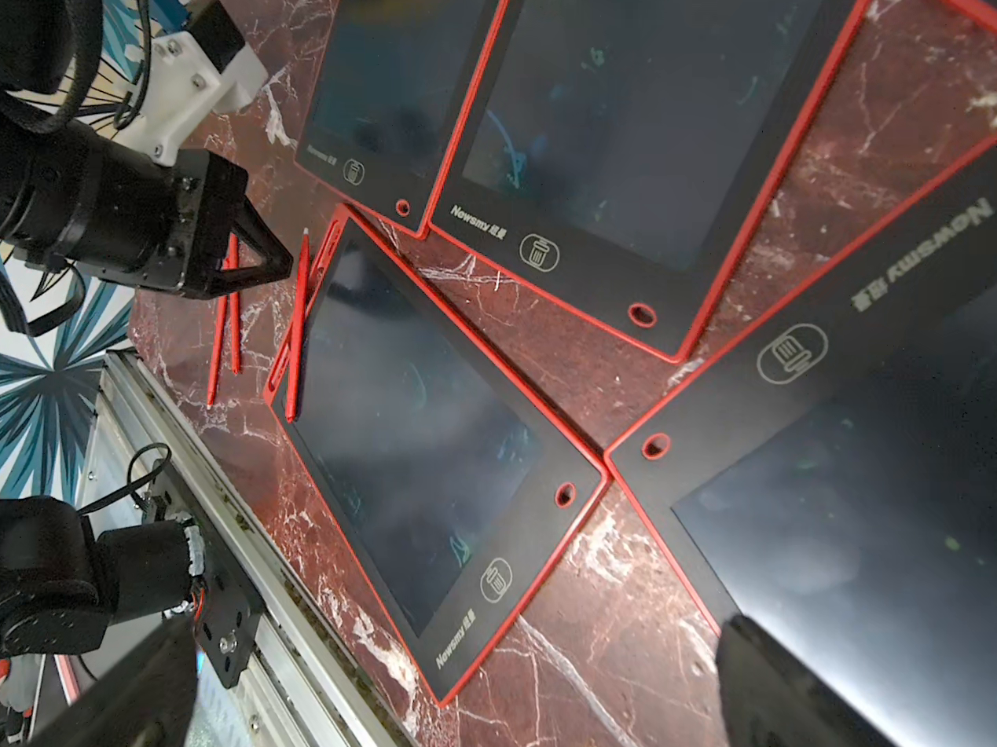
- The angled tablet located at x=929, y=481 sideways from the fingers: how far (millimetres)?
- right 127 millimetres
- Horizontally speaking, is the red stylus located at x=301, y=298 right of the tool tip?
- no
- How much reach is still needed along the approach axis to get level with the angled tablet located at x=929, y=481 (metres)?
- 0.050 metres
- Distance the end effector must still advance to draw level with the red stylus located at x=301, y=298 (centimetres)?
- 25.8 centimetres
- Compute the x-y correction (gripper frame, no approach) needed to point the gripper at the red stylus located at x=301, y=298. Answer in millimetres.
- left 102 millimetres and down 43 millimetres
